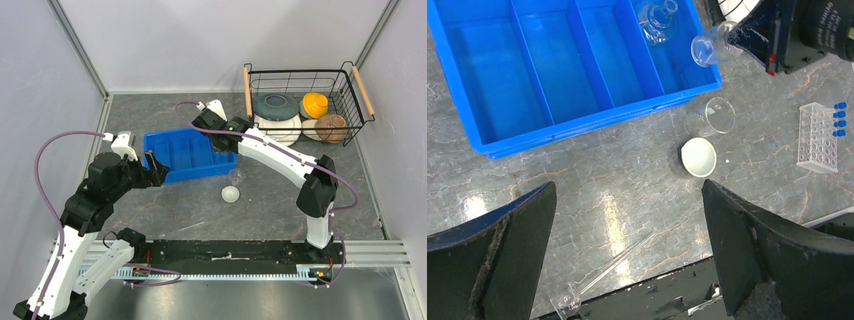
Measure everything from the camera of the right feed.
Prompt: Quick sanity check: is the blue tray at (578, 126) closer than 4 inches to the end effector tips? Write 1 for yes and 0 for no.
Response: 0

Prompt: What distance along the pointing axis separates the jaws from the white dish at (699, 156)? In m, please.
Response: 0.206

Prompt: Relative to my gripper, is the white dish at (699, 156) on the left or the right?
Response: right

